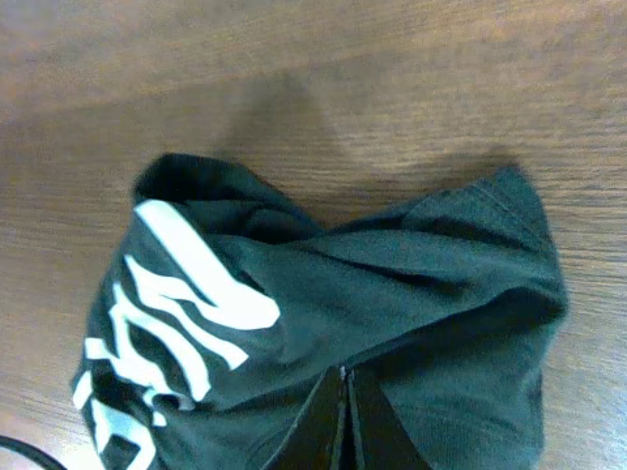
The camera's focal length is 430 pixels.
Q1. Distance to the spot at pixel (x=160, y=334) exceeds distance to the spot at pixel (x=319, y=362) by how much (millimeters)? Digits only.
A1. 55

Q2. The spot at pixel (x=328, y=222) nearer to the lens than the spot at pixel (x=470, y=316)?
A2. no

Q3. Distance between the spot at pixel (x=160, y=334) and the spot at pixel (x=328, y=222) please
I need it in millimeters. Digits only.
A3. 128

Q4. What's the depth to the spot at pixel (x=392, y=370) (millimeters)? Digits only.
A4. 196

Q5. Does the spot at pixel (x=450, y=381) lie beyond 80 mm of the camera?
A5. yes

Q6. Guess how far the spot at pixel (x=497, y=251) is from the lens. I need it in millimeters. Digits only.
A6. 171

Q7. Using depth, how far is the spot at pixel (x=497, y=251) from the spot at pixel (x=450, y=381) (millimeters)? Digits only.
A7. 62

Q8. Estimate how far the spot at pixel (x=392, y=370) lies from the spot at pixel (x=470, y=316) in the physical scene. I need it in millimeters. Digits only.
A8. 44

